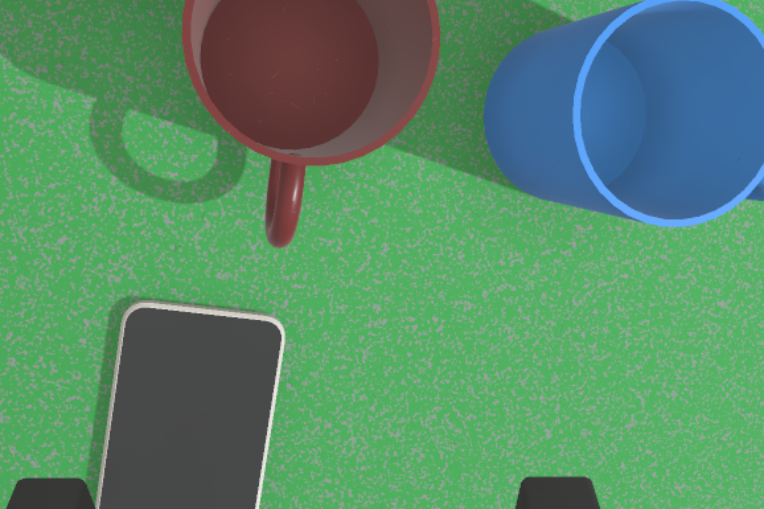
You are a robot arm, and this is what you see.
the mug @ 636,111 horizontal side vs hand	right
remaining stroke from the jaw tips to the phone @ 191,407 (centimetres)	15.2
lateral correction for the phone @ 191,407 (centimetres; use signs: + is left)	+6.7
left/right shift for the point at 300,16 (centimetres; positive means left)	+1.5
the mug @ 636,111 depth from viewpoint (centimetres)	36.6
